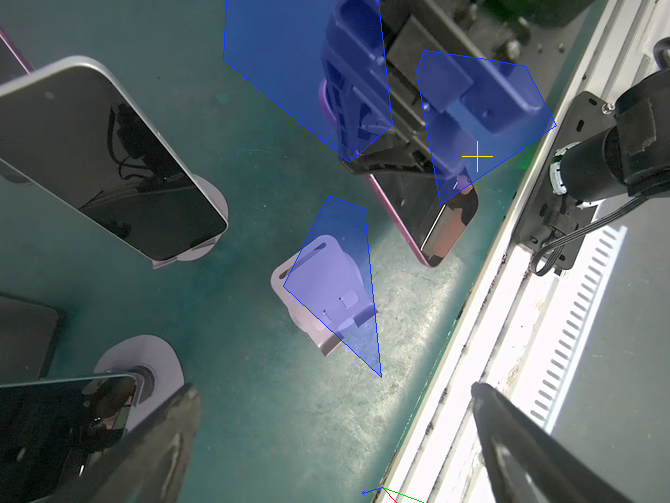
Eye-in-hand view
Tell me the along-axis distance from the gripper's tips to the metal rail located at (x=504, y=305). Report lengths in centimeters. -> 18.3
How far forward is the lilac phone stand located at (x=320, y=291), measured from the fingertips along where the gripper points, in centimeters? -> 11.6
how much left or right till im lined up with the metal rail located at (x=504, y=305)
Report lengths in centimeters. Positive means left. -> -18.9
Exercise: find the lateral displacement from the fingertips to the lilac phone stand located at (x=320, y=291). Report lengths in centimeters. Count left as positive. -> +0.9
